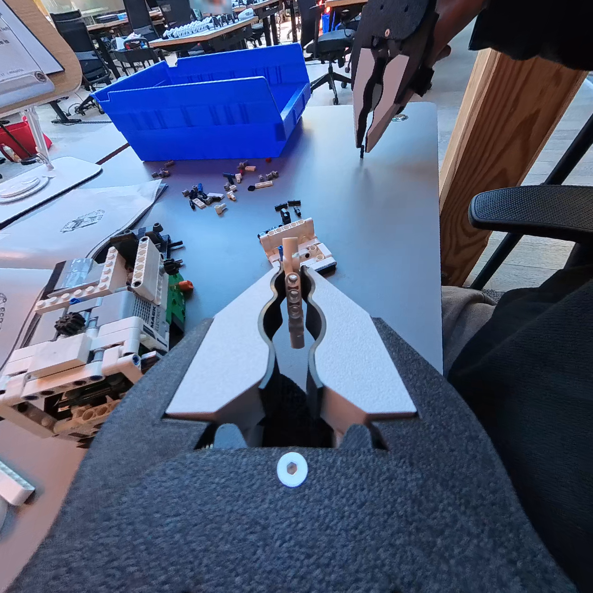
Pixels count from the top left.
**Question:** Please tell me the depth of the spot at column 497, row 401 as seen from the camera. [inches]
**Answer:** 8 inches

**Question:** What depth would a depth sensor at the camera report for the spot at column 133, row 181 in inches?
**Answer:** 16 inches

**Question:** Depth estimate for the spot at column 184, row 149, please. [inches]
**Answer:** 16 inches

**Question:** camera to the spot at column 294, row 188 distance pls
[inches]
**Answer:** 13 inches

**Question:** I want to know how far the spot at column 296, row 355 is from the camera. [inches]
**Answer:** 7 inches

